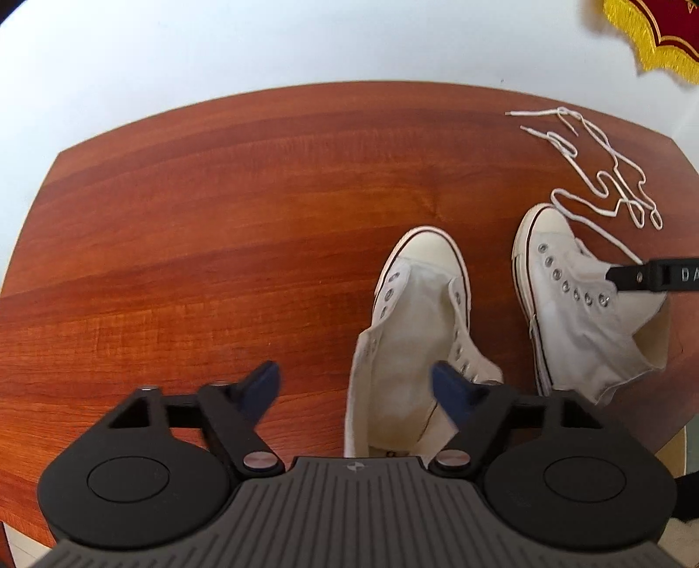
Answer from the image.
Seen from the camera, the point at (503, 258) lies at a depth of 340mm.
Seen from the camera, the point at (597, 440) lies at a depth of 55mm.
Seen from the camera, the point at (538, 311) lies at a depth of 284mm.
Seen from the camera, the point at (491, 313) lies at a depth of 309mm.
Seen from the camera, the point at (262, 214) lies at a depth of 348mm.
